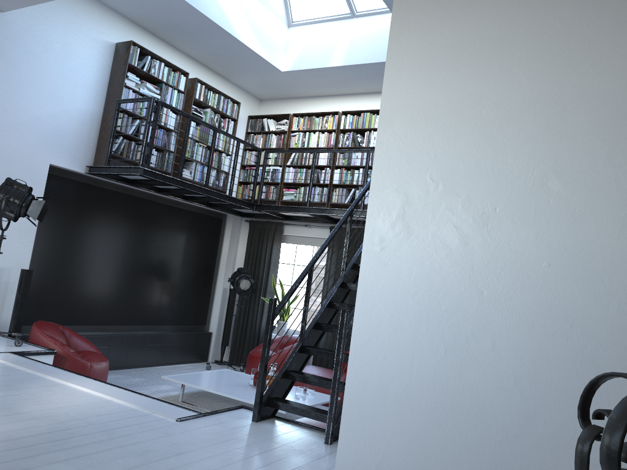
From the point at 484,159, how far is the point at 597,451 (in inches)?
55.0

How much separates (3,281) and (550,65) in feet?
18.6

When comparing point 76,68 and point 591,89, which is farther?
point 76,68

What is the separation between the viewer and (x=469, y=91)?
112 inches

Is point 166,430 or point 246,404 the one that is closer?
point 166,430

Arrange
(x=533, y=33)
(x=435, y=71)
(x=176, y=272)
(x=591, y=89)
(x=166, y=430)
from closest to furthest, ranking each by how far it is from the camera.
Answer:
(x=591, y=89)
(x=533, y=33)
(x=435, y=71)
(x=166, y=430)
(x=176, y=272)

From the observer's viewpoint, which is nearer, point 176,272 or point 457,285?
point 457,285

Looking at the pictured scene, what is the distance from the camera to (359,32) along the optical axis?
24.7ft

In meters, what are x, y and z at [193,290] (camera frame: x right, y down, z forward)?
(-1.89, 1.22, 8.51)

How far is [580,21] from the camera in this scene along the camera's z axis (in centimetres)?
263

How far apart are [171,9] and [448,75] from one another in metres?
4.75

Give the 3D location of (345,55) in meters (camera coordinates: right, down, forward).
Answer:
(0.45, -2.21, 7.57)

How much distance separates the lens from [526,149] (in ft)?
8.69

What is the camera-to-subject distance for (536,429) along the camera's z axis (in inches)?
94.9

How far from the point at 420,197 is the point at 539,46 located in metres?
0.95

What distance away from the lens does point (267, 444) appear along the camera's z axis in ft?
10.5

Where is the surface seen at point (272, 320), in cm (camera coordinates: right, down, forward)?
(-28, 74, 374)

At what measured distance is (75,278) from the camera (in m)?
6.68

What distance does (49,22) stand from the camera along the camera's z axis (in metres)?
6.10

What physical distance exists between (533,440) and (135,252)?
6129 mm

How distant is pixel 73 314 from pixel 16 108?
2.54m

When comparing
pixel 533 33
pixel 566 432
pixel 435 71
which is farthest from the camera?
pixel 435 71

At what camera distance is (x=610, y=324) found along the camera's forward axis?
2343 mm
